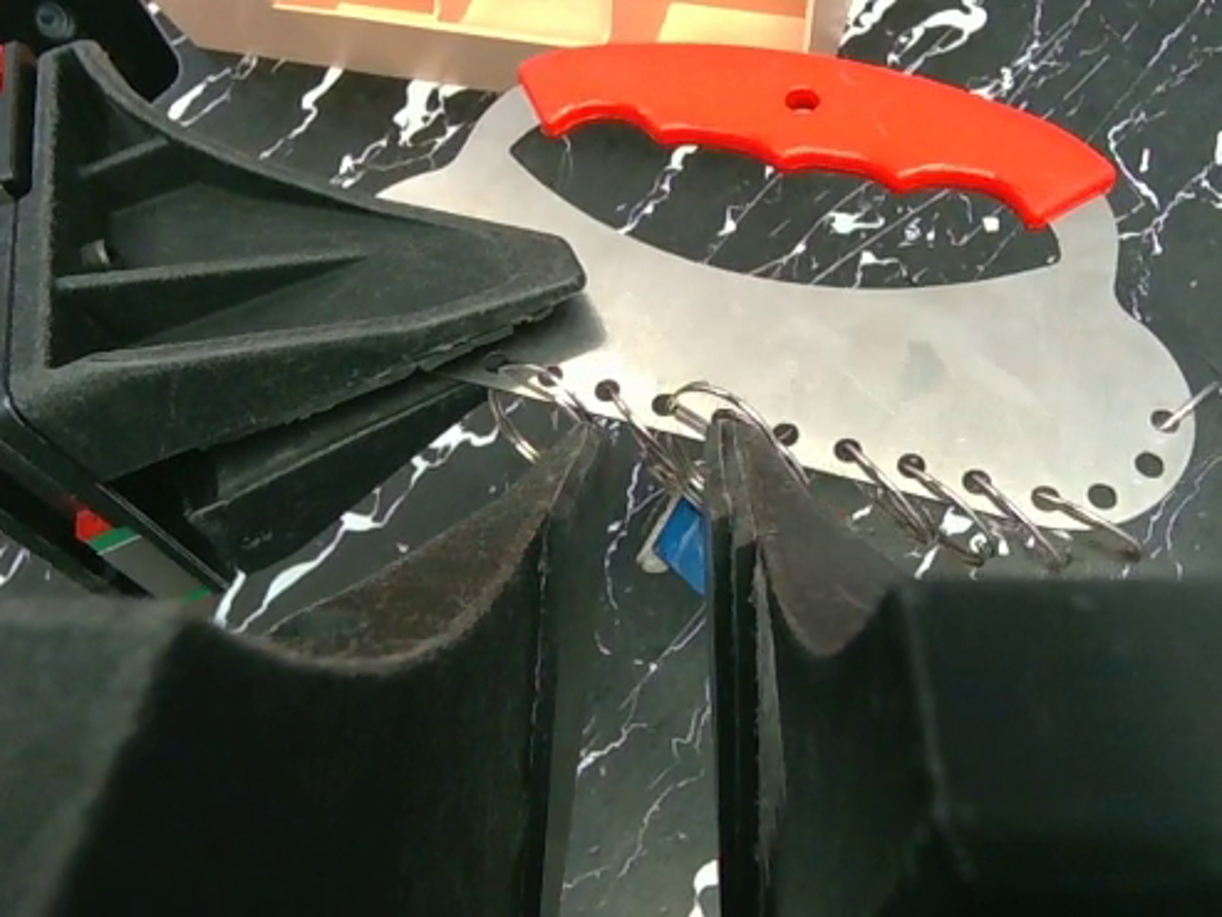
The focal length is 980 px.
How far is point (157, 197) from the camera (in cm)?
17.9
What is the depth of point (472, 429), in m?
0.379
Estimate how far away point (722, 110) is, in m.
0.185
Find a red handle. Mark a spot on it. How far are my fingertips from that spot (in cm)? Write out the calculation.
Where the fingertips would meet: at (655, 441), depth ≈ 14.9 cm
Red handle: at (896, 130), depth ≈ 18.0 cm
Ahead = object depth − fingertip depth = 18.0 − 14.9 = 3.1 cm
Right of the fingertips ≈ 4.3 cm
Down from the fingertips ≈ -5.4 cm
Total distance = √(ahead² + right² + down²) = √(3.1² + 4.3² + (-5.4)²) = 7.6 cm
